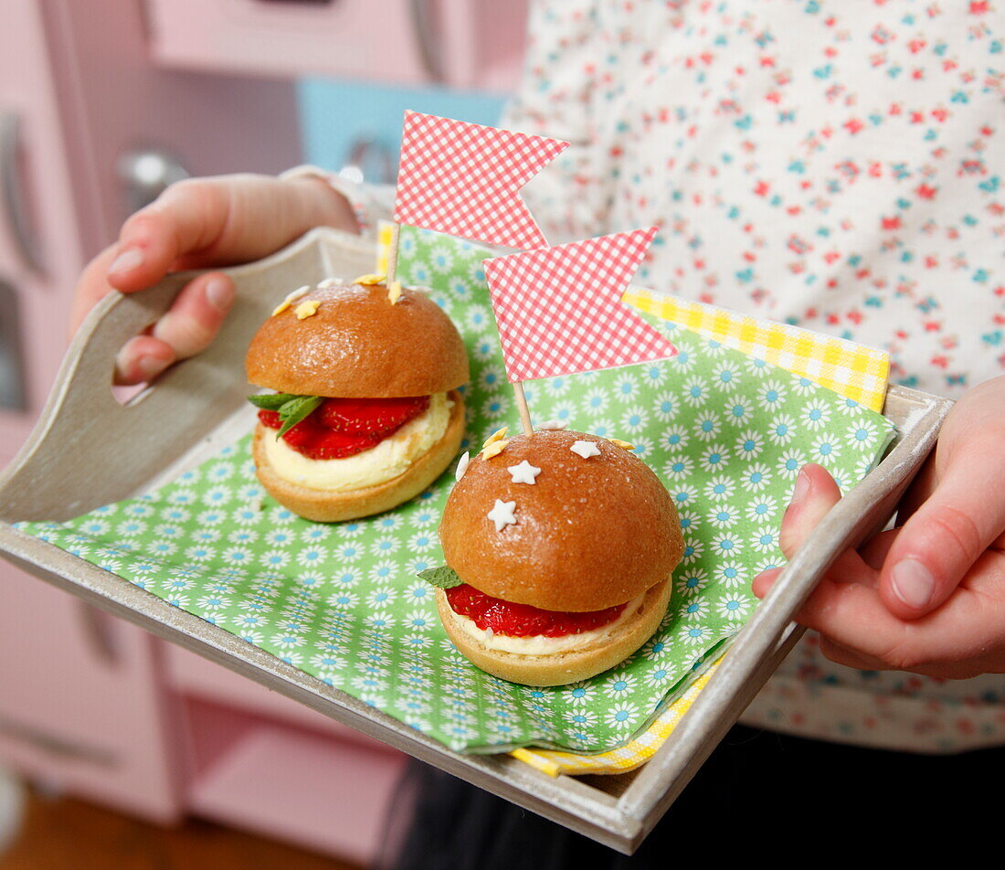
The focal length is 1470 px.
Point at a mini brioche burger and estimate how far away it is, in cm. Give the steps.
Location: (555, 557)
Opposite edges: (501, 675), (607, 440)
Size in the image = √((607 − 501)² + (675 − 440)²) = 258 px
True size ≈ 7.2 cm
Distance from the camera = focal length × true size ÷ size in the image = 1470 × 7.2 ÷ 258 = 41.0 cm
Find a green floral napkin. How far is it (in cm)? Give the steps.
Location: (377, 559)
Opposite edges: (27, 529), (883, 445)
Size in the image = √((883 − 27)² + (529 − 445)²) = 860 px
True size ≈ 26.2 cm
Distance from the camera = focal length × true size ÷ size in the image = 1470 × 26.2 ÷ 860 = 44.8 cm
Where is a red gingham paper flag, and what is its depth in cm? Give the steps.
Location: (571, 307)
Opposite edges: (496, 317), (623, 302)
Size in the image = √((623 − 496)² + (317 − 302)²) = 128 px
True size ≈ 3.6 cm
Distance from the camera = focal length × true size ÷ size in the image = 1470 × 3.6 ÷ 128 = 41.3 cm
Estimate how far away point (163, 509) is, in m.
0.487
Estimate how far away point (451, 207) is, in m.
0.441
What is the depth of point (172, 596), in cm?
41.8
